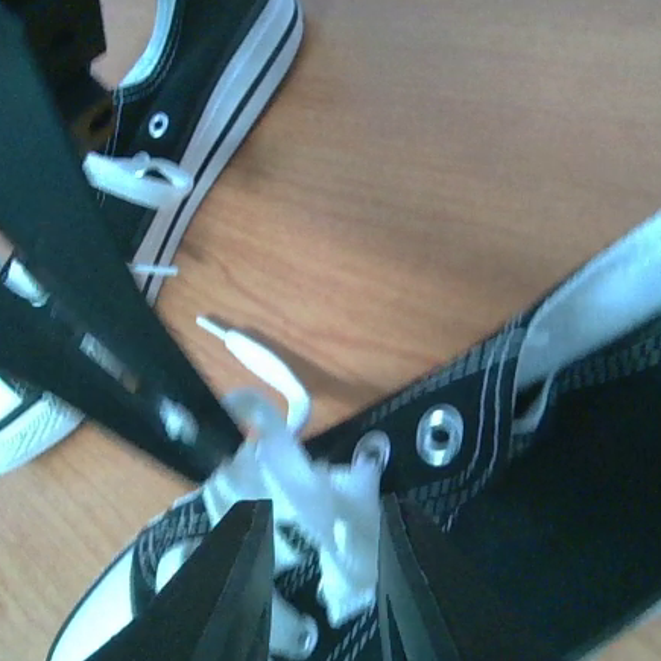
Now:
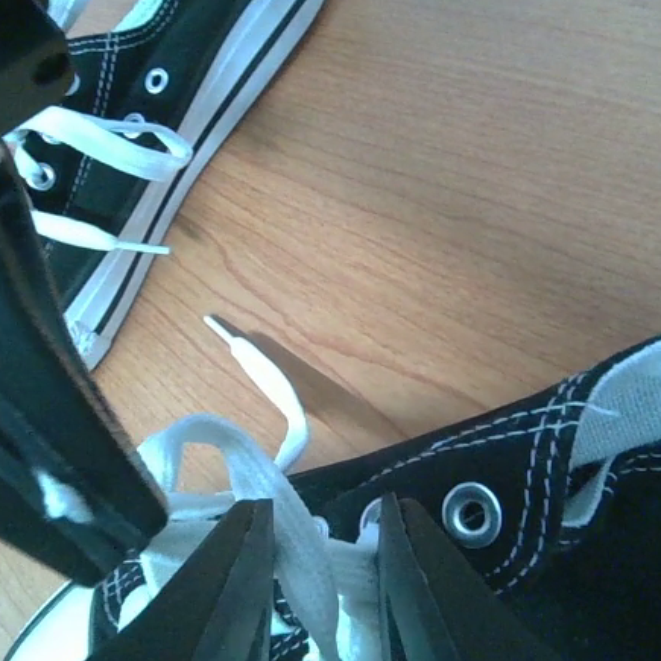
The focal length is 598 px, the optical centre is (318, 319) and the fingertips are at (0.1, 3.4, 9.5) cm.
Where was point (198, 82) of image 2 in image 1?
[194, 124]
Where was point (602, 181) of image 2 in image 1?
[542, 175]
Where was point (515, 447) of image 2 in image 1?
[472, 382]
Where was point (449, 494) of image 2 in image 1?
[420, 424]
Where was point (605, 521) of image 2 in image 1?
[549, 429]
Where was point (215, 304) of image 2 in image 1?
[221, 314]
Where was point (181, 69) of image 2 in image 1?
[179, 113]
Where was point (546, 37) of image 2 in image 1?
[487, 61]
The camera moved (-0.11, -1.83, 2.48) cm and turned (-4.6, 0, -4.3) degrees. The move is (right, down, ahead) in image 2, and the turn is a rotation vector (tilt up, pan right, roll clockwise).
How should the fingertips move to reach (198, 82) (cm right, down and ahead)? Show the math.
In image 1: (194, 124)
Lens distortion: small
Without the rotation = (194, 124) rotated by (4.6, 0, 4.3) degrees = (207, 60)
Parallax in y = 60 − 82 = -22 px
Pixels from centre = 60 − 319 = -259 px
Depth = (focal length × move down − pixels from centre × move ahead) ÷ parallax = (598 × (-1.83) − (-259) × 2.48) ÷ (-22) = (-1094.34 − (-642.32)) ÷ (-22) = -452.02 ÷ (-22) = 20.5 cm
Right of the camera = (x − centre x) × depth ÷ focal length = (198 − 318) × 20.5 ÷ 598 = -4.1 cm
Down from the camera = (y − centre y) × depth ÷ focal length = (82 − 319) × 20.5 ÷ 598 = -8.1 cm
From the fingertips = (right, down, depth) − fingertips = (-4.1, -8.1, 20.5) − (0.1, 3.4, 9.5) = (-4.2, -11.5, 11.0) cm
Between the fingers? no
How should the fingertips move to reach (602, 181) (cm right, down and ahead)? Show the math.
In image 1: (542, 175)
Lens distortion: small
Without the rotation = (542, 175) rotated by (4.6, 0, 4.3) degrees = (559, 141)
Parallax in x = 559 − 602 = -43 px
Pixels from centre = 559 − 318 = 241 px
Depth = (focal length × move right − pixels from centre × move ahead) ÷ parallax = (598 × (-0.11) − 241 × 2.48) ÷ (-43) = (-65.78 − 597.68) ÷ (-43) = -663.46 ÷ (-43) = 15.4 cm
Right of the camera = (x − centre x) × depth ÷ focal length = (602 − 318) × 15.4 ÷ 598 = 7.3 cm
Down from the camera = (y − centre y) × depth ÷ focal length = (181 − 319) × 15.4 ÷ 598 = -3.6 cm
From the fingertips = (right, down, depth) − fingertips = (7.3, -3.6, 15.4) − (0.1, 3.4, 9.5) = (7.2, -7.0, 5.9) cm
Between the fingers? no
